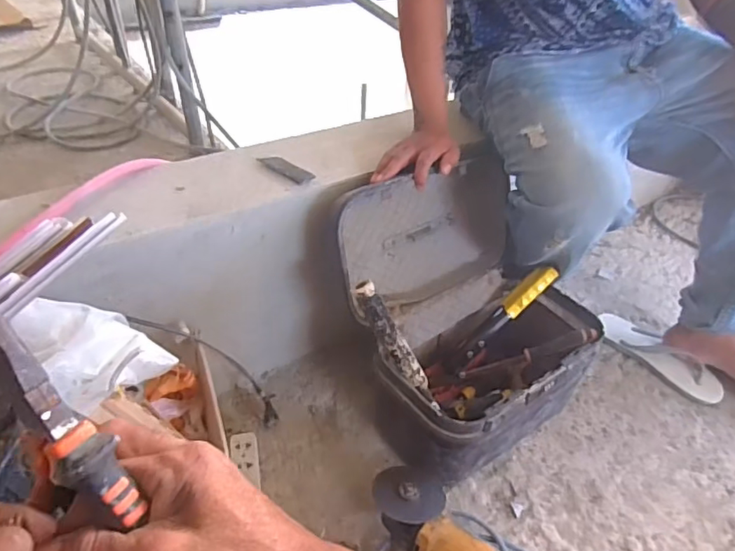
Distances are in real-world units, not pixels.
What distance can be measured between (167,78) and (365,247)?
1095 millimetres

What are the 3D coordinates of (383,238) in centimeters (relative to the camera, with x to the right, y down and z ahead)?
(2.6, -5.8, 86.1)

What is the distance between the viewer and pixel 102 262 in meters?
0.653

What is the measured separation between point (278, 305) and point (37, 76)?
4.746 ft

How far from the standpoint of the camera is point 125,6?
5.575 ft

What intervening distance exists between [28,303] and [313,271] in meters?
0.418

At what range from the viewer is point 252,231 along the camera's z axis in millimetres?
771

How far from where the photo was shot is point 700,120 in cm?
83.7

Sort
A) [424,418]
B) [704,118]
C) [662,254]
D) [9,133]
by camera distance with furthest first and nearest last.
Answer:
[9,133] → [662,254] → [704,118] → [424,418]

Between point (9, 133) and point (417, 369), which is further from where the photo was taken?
point (9, 133)

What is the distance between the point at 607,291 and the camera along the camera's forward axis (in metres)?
1.178

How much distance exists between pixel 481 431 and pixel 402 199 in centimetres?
36.8

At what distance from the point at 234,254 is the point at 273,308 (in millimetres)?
142

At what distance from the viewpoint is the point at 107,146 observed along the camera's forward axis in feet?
4.965

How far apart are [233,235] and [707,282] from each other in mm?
784

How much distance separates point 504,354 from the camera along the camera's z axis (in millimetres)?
936

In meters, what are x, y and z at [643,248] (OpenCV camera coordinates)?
(0.661, -0.065, 1.310)

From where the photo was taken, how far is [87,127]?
155.0cm

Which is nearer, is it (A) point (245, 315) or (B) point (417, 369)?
(B) point (417, 369)

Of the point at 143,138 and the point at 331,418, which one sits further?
the point at 143,138

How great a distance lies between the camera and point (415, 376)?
786mm

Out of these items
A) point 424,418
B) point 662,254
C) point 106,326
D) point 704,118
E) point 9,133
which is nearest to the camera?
point 106,326

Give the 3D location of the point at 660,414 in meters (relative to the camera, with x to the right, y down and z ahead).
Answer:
(0.499, 0.237, 0.932)
